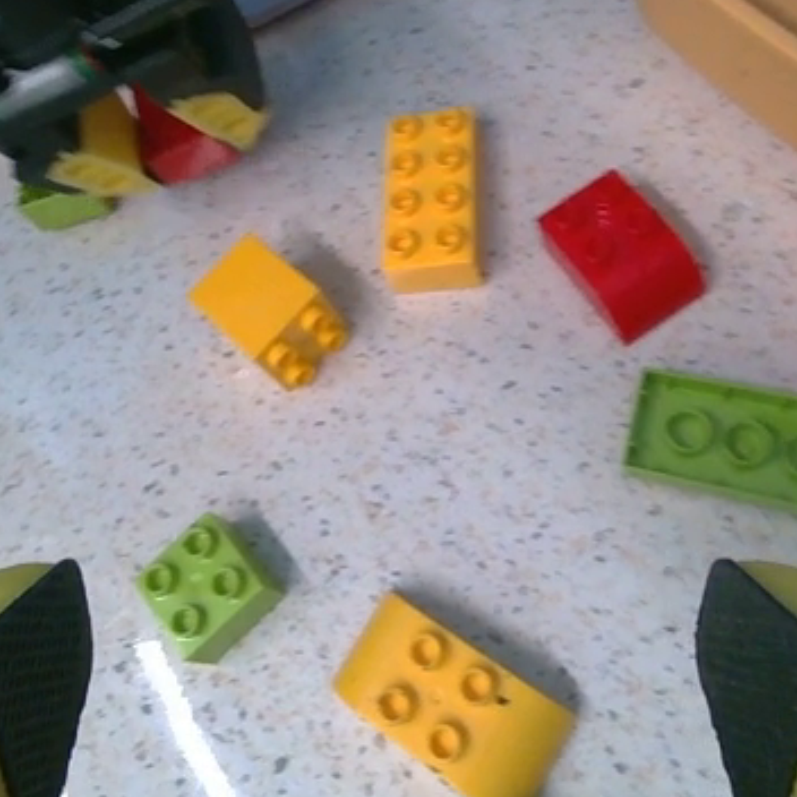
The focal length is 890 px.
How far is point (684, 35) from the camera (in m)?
0.299
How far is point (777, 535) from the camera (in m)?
0.246
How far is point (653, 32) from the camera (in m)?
0.333
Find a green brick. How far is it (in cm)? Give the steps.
Location: (791, 451)
Edge pixels: (744, 499), (765, 390)
Apparent span = sqrt((765 - 744)^2 + (499 - 390)^2) = 111 px
True span ≈ 3.2 cm
Distance from the camera = focal length * true span / apparent span = 890 * 3.2 / 111 = 25.7 cm
